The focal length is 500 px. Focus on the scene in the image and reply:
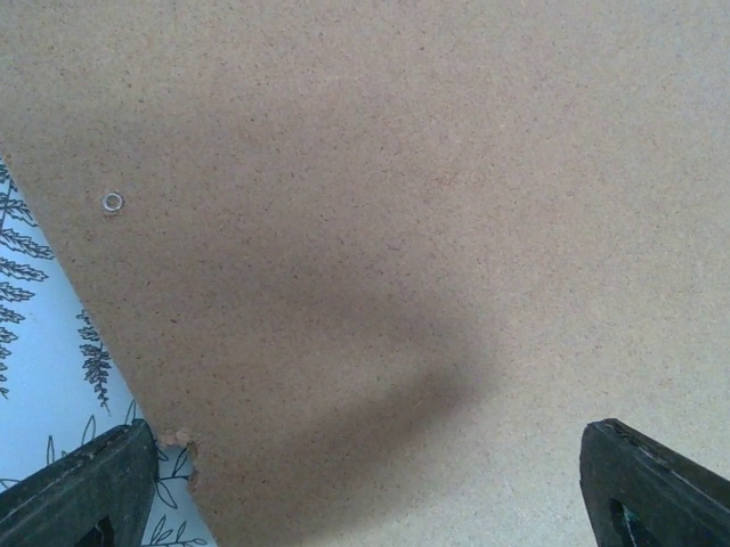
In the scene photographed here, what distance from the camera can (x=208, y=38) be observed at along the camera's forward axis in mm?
102

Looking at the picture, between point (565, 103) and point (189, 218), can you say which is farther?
point (565, 103)

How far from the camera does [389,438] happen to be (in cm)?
11.0

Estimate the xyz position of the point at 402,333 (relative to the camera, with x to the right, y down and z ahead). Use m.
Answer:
(0.008, 0.014, 0.112)

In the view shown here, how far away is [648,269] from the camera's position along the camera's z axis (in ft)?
0.438

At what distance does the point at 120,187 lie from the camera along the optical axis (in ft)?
0.316

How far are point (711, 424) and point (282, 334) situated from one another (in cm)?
12.3

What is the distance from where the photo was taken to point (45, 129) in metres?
0.093

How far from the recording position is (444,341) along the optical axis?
11.5 centimetres

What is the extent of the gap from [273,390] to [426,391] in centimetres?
3.5

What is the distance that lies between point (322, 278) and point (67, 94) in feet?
0.203

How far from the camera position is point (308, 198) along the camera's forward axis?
10.7 cm

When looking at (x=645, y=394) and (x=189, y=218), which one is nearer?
(x=189, y=218)

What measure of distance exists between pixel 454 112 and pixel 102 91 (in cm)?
7.6

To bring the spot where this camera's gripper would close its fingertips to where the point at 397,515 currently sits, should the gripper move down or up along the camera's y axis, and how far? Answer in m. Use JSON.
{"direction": "down", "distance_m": 0.020}

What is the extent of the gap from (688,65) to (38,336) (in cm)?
17.6

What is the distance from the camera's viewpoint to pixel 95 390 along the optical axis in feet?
0.312

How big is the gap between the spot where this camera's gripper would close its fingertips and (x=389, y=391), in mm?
18

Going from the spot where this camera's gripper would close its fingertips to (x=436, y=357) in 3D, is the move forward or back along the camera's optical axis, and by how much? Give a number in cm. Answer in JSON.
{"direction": "forward", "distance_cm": 1.9}

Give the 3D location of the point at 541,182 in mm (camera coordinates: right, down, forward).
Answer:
(44, -23, 124)

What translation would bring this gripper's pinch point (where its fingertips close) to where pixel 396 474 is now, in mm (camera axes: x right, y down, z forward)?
(7, 11, 15)

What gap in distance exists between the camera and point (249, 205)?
0.104 metres

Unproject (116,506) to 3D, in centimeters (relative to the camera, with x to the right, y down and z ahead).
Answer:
(-4.2, 3.9, 8.1)

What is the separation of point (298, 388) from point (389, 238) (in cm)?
3.8

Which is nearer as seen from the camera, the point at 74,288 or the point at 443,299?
the point at 74,288
